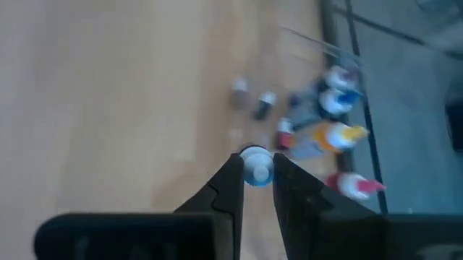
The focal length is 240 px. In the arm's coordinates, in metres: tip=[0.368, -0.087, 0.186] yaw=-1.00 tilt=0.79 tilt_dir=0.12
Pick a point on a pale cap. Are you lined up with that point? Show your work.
Pale cap: at (255, 170)
Spot straight below the gripper: (253, 171)
Gap right in the image ≈ -0.002 m
Gap up in the image ≈ -0.002 m
Image right, in the arm's axes = (cos(yaw), sin(yaw)) = (cos(-1.00), sin(-1.00)) = (0.540, -0.841)
Image up, in the arm's axes = (-sin(yaw), cos(yaw)) = (0.841, 0.540)
Move = gap right × image right + gap up × image up = -0.002 × (0.540, -0.841) + (-0.002) × (0.841, 0.540) = (-0.003, 0.001) m
Target = tip + move = (0.368, -0.087) + (-0.003, 0.001) = (0.365, -0.086) m
Length of the move = √((-0.003)² + 0.001²) = 0.003 m
Lined up (within 0.02 m)? 0.003 < 0.02, so yes
